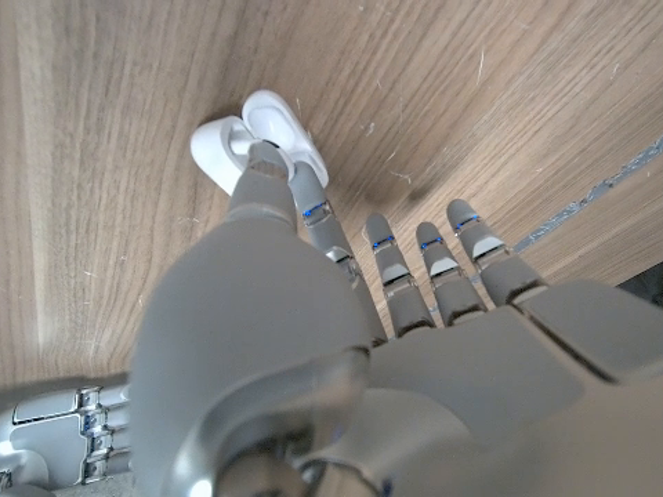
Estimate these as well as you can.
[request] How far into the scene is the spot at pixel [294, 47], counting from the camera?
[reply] Approx. 0.140 m
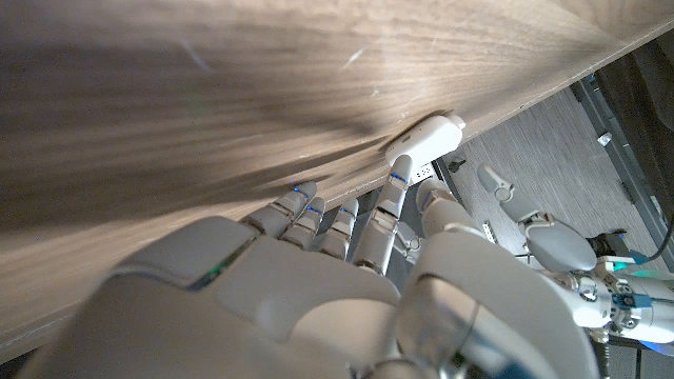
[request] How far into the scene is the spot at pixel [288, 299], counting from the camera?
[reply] Approx. 0.060 m
